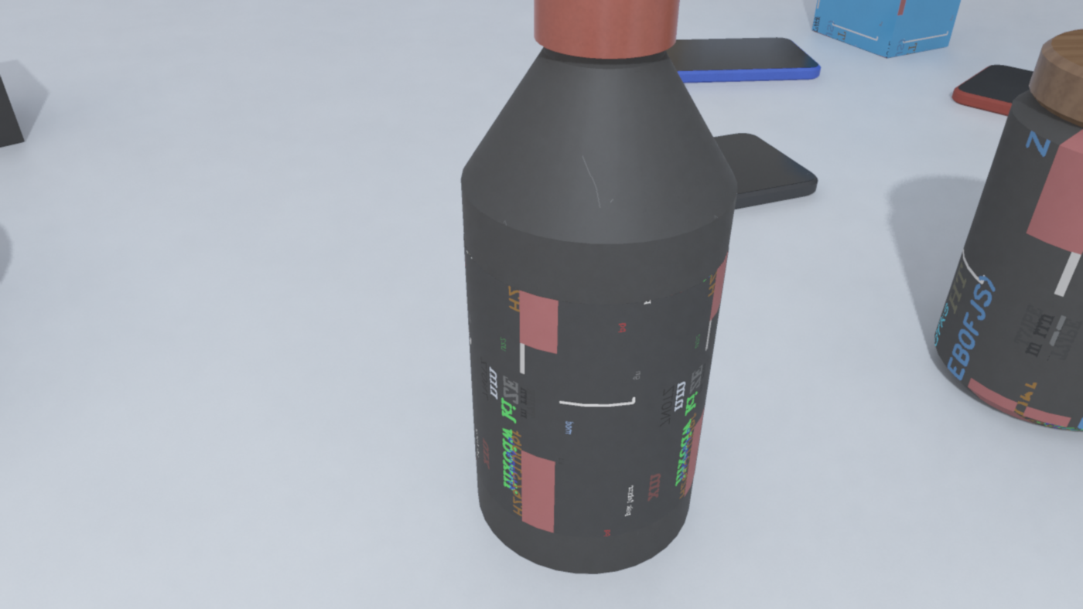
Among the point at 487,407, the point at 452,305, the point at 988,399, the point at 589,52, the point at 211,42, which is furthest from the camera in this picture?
the point at 211,42

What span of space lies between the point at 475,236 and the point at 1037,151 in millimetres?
170

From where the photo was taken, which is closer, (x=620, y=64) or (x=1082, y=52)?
(x=620, y=64)

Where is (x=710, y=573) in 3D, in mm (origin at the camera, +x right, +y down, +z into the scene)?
(46, 73, 225)

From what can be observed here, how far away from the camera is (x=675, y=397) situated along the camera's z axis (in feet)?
0.649

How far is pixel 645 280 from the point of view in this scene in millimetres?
173

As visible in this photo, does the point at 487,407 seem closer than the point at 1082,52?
Yes

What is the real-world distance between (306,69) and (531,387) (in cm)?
44.7

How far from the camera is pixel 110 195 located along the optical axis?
0.411 m

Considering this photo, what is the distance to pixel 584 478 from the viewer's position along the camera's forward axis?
204 mm

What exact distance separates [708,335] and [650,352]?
2.1 centimetres

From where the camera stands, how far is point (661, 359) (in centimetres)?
18.8

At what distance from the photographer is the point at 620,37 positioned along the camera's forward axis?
16.1cm

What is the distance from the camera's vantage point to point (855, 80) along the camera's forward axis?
0.556 m

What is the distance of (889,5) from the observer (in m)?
0.580

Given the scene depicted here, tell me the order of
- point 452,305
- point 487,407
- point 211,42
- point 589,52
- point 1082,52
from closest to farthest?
point 589,52, point 487,407, point 1082,52, point 452,305, point 211,42

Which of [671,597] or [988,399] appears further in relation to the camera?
[988,399]

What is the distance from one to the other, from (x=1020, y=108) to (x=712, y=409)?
5.22 inches

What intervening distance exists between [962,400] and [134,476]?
0.891 feet

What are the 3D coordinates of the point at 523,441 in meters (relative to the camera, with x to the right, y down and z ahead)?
(-0.004, 0.034, 0.204)

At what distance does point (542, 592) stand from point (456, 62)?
0.444 m

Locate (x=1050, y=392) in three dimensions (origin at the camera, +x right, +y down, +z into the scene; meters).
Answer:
(0.161, 0.028, 0.262)

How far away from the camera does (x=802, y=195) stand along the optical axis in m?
0.410
